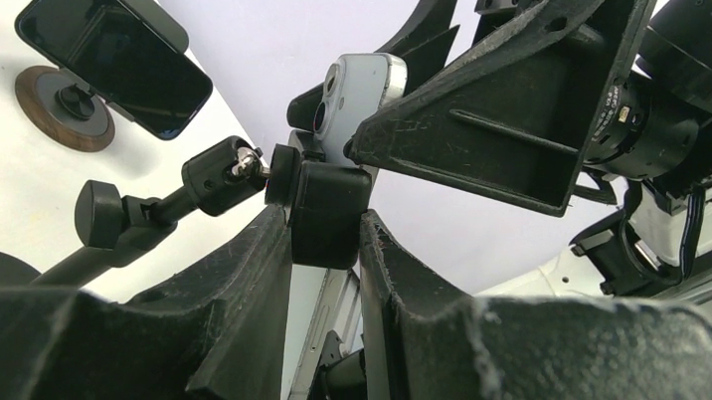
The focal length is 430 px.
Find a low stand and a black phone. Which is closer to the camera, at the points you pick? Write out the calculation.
Low stand: pixel (61, 103), depth: about 38.4 cm
Black phone: pixel (79, 24), depth: about 33.8 cm
Comparison: 33.8 < 38.4
Closer: black phone
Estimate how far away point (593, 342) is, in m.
0.031
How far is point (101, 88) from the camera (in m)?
0.358
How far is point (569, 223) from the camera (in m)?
0.728
